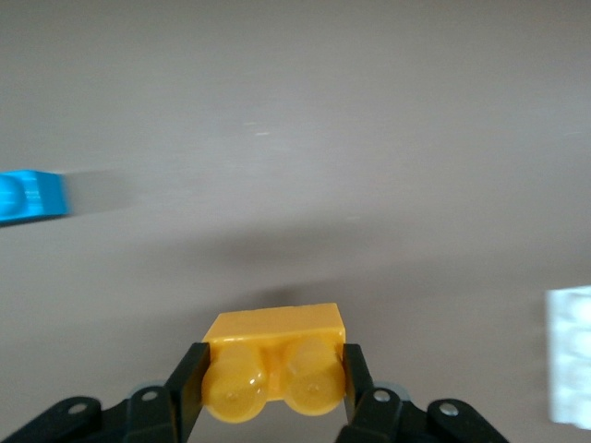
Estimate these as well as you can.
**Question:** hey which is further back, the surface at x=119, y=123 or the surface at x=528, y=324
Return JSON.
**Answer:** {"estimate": "surface at x=528, y=324"}

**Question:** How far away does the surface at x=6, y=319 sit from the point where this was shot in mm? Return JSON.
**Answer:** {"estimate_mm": 275}

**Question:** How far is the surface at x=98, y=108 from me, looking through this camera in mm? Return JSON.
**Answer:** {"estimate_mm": 273}

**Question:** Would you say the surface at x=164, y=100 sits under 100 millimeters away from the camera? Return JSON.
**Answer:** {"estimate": false}

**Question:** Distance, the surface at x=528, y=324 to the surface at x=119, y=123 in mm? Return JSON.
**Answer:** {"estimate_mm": 395}

